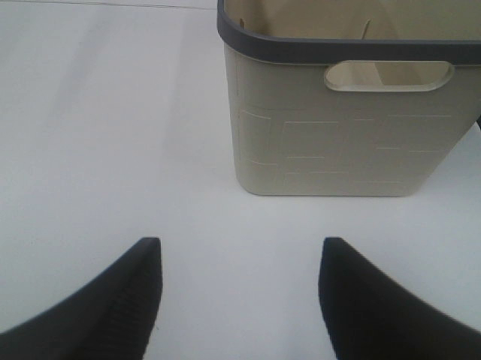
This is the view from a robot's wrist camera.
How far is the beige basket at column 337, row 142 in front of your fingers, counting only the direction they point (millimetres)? 182 mm
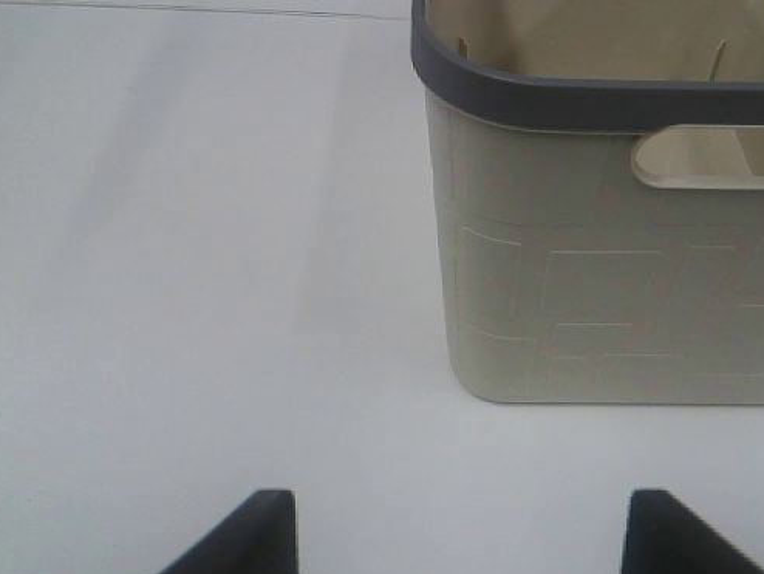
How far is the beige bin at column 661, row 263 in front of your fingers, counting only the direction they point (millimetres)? 171 mm
